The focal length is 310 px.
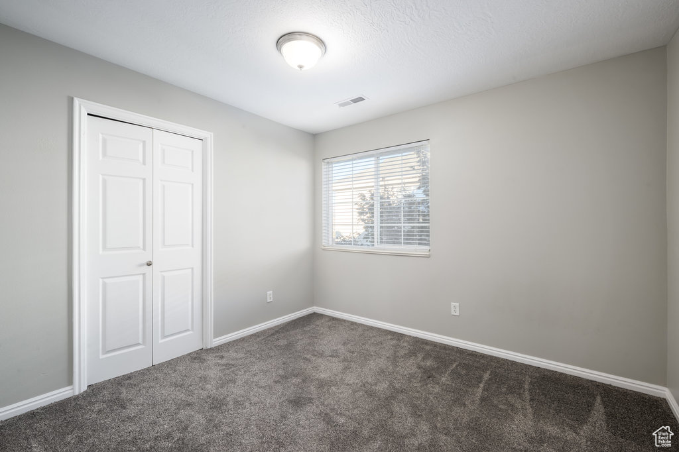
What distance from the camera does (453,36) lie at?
2.12 metres

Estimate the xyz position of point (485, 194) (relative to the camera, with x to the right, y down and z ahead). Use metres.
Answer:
(1.41, -0.30, 2.95)

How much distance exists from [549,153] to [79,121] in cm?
376

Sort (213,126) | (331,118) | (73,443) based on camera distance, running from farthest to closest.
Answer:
(331,118) > (213,126) > (73,443)

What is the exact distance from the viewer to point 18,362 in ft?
6.73

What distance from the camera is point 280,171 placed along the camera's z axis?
3.90 metres

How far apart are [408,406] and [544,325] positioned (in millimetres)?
1456

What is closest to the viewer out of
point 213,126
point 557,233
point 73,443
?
point 73,443

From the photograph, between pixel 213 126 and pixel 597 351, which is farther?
pixel 213 126

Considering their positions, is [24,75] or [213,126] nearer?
[24,75]

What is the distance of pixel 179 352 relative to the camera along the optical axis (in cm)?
292

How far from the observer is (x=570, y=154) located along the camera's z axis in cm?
254

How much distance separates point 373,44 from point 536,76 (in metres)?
1.54

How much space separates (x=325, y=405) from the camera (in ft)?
6.97

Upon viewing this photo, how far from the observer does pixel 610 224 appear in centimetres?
238

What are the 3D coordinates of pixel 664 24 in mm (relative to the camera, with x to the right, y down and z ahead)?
(2100, -1302, 1985)

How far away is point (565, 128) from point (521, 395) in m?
2.15

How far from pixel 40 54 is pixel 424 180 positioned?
3.35 metres

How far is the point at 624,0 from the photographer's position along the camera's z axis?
1775 millimetres

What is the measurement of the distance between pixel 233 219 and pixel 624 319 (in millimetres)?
3571

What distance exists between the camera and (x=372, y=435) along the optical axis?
71.4 inches

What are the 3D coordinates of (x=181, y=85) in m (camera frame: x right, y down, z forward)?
(-1.48, -1.31, 2.87)

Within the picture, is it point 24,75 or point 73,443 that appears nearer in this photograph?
point 73,443
